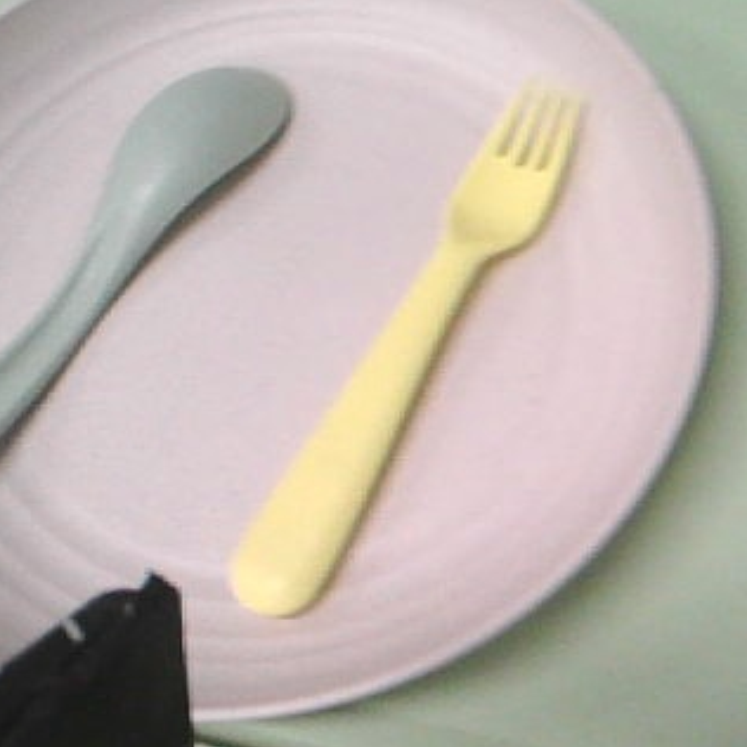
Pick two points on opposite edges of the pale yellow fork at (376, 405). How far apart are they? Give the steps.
Real size ≈ 15.9 cm
Endpoints: (255, 608), (565, 94)
Size in the image = √((565 − 255)² + (608 − 94)²) = 600 px
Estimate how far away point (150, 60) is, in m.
0.34
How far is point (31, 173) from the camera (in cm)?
32.9
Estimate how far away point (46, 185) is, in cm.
32.8
